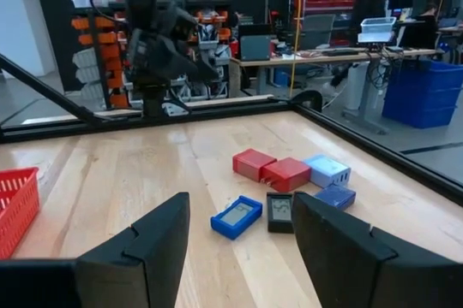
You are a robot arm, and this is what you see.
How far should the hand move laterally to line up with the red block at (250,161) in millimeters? Right 47 millimetres.
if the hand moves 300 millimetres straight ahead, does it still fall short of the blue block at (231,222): Nope.
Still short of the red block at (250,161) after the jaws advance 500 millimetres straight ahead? Nope.
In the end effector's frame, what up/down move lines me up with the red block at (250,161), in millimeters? Down 104 millimetres.
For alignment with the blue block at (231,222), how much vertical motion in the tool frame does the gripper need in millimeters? Down 130 millimetres.
